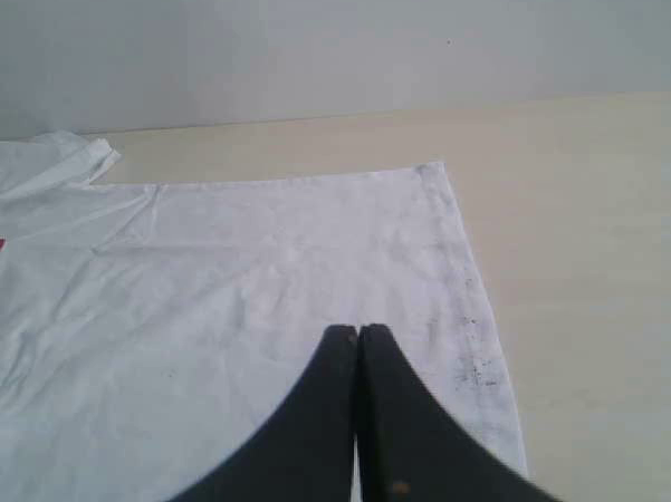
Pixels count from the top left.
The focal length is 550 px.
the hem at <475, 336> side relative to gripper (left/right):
right
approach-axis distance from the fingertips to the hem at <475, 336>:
21 cm
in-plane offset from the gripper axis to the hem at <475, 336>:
8 cm right; 13 cm down
